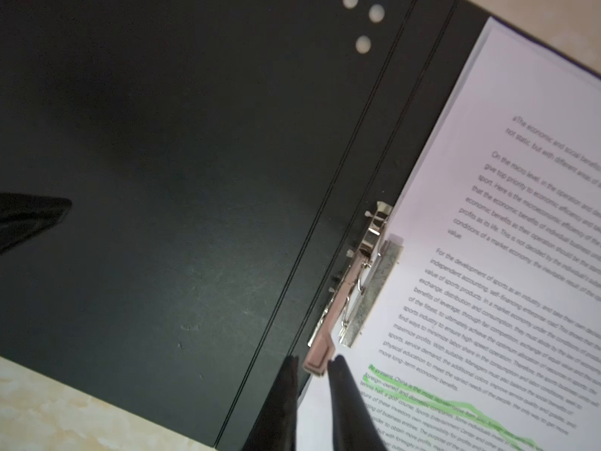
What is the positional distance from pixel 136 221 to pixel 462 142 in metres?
0.196

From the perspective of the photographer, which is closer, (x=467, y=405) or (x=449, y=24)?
(x=449, y=24)

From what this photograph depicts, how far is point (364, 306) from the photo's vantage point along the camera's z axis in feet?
0.515

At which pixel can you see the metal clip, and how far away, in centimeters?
(368, 281), 15.4 centimeters

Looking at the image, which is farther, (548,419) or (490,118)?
(548,419)

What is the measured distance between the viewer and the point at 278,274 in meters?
0.159

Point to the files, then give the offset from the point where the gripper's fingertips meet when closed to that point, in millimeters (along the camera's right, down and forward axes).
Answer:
[539,273], offset (142, -23, 52)

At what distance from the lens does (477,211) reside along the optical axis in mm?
142

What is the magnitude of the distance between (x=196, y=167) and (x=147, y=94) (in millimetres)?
45

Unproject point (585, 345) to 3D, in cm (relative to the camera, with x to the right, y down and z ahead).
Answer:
(18.4, 7.3, 15.3)

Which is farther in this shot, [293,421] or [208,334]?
[208,334]

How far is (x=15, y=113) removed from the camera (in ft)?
0.505

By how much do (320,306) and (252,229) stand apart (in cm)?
6.2

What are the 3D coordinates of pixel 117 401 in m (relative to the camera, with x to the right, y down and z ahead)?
(-0.131, 0.118, 0.187)

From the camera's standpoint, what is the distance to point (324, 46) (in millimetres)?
134

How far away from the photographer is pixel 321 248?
0.154 m

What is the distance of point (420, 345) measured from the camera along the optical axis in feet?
0.526

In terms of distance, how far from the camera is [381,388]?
0.551 ft

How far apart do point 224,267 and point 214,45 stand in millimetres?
118
